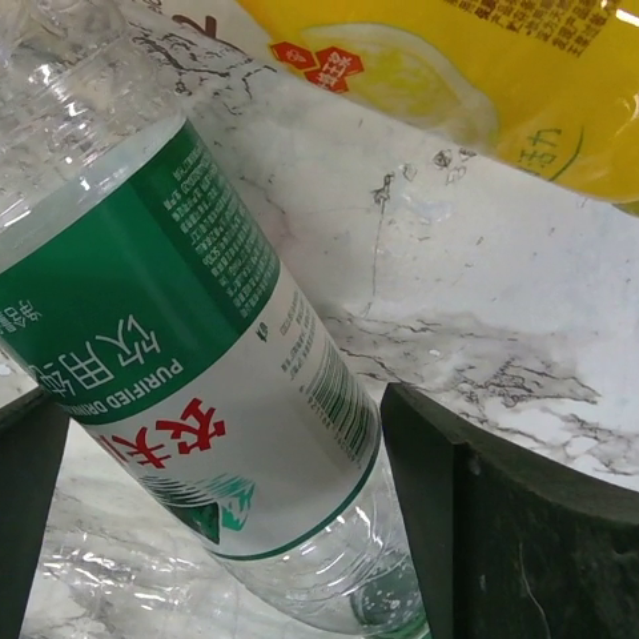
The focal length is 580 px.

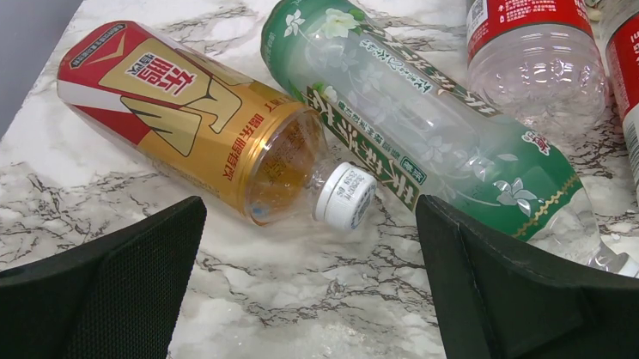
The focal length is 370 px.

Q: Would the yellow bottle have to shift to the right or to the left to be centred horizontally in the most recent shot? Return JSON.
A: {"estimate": "right"}
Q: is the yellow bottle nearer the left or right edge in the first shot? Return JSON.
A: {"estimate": "right"}
